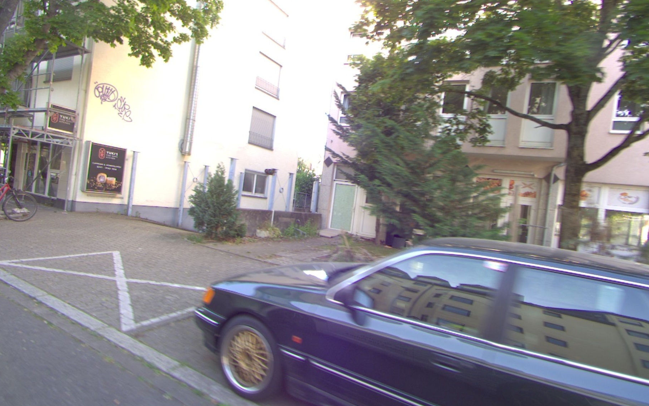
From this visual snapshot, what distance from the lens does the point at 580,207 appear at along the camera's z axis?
718cm

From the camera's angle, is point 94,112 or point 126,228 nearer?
point 126,228

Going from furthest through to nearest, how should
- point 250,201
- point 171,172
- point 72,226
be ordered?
point 250,201, point 171,172, point 72,226

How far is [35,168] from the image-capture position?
1345 cm

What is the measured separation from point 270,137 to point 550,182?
1341 cm

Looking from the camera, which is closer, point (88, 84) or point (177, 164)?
point (88, 84)

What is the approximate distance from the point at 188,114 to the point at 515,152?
40.9ft

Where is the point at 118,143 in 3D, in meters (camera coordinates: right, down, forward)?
(-7.31, -2.04, 12.61)

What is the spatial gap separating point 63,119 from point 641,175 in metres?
18.5

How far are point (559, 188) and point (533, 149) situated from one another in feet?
5.90

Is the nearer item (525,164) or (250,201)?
(525,164)

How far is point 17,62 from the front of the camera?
29.1ft

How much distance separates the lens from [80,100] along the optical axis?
38.6 feet

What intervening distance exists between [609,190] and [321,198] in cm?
1054

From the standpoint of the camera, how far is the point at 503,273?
6.46ft

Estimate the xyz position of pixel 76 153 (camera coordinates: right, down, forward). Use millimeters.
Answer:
(-8124, -1567, 11626)

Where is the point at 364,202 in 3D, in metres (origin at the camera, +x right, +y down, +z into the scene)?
(1.75, 0.00, 15.38)

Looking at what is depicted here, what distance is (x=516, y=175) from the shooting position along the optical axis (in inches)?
502

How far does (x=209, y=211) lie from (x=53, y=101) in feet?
27.6

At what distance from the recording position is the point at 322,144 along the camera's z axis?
522 inches

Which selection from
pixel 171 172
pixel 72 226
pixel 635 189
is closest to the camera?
pixel 72 226

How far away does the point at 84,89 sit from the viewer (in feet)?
38.2

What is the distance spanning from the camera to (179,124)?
14588 mm
